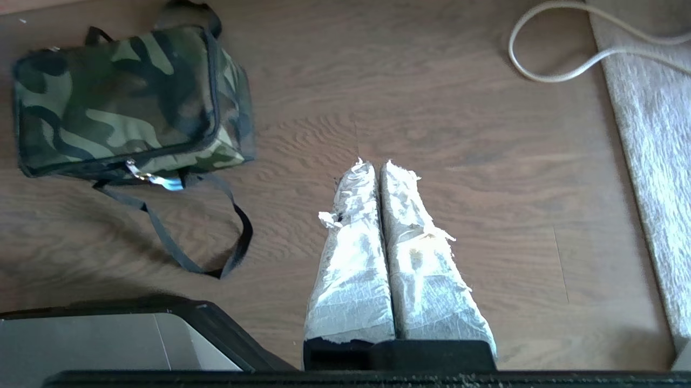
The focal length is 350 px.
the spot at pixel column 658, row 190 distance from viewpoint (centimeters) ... 61.2
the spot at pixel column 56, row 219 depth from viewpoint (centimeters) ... 69.7
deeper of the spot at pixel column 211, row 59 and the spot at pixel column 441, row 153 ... spot at pixel column 441, row 153
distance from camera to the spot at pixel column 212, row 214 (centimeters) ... 67.1
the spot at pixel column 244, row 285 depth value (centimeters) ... 64.7
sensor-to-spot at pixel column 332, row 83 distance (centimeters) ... 68.5
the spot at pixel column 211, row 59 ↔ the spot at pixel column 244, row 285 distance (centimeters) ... 39.2
